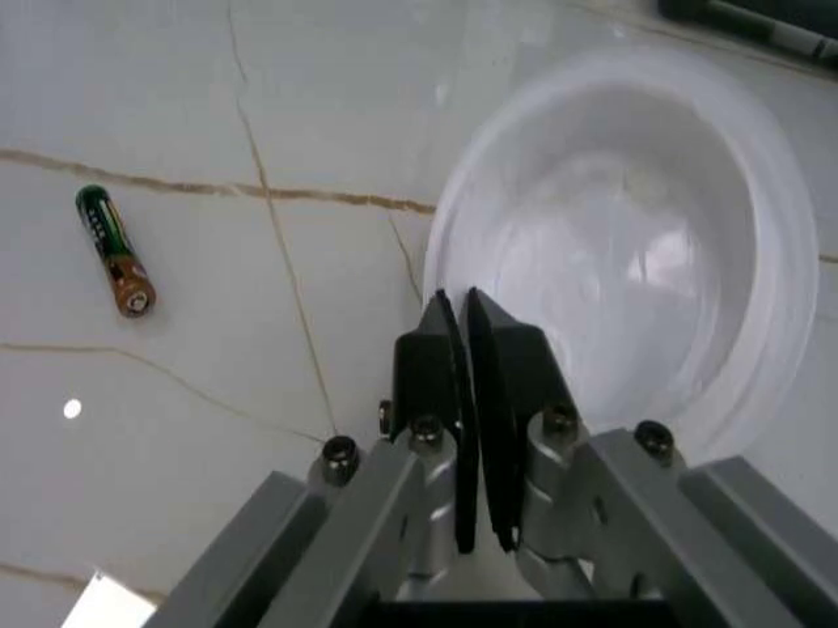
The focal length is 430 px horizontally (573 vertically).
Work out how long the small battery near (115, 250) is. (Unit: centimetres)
Approximately 4.4 centimetres.

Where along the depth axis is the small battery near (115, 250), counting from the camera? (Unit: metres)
Somewhere near 0.129 metres.

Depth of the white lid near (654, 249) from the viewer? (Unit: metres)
Somewhere near 0.140 metres.

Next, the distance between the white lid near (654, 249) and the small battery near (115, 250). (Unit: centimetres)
Around 17.2 centimetres.

